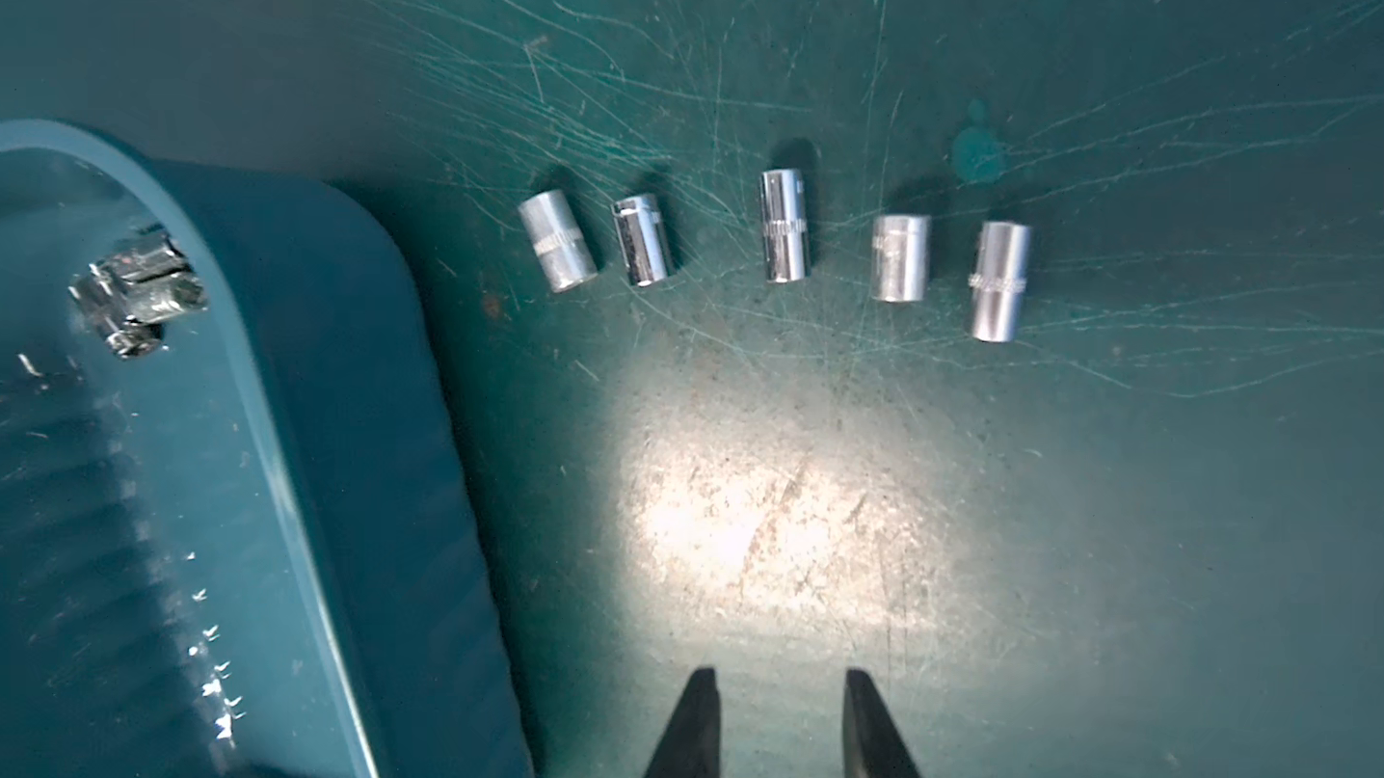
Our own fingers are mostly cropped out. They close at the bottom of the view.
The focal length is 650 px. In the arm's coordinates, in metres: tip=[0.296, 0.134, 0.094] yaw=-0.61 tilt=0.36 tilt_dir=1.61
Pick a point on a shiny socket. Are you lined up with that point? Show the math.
Shiny socket: at (1007, 237)
Where the gripper would land: (835, 506)
Gap right in the picture ≈ 0.038 m
Gap up in the picture ≈ 0.067 m
Picture right, in the arm's axes = (cos(yaw), sin(yaw)) = (cos(-0.61), sin(-0.61)) = (0.820, -0.573)
Picture up, in the arm's axes = (-sin(yaw), cos(yaw)) = (0.573, 0.820)
Move = gap right * picture right + gap up * picture up = 0.038 * (0.820, -0.573) + 0.067 * (0.573, 0.820) = (0.070, 0.033) m
Goal = tip + move = (0.296, 0.134) + (0.070, 0.033) = (0.366, 0.167) m
Distance to move = sqrt(0.070^2 + 0.033^2) = 0.077 m
Lined up (within 0.02 m)? 0.077 >= 0.02, so no
